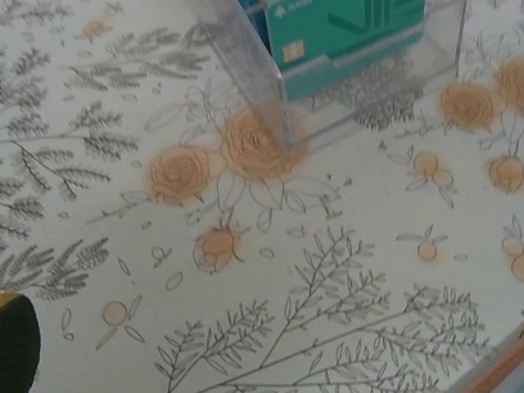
[request] Does reaching the small box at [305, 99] mean moving the hand left or right?
[reply] right
[request] Determine the lateral and vertical displacement of the end effector required to align it with the teal credit card at [328, 18] in the tool frame.
[reply] right by 2.3 cm, up by 1.9 cm
[request] Find the depth of the small box.
[reply] 25.1 cm
[request] From the tips of the fingers, how far forward along the approach axis is the teal credit card at [328, 18]?
[reply] 15.9 cm
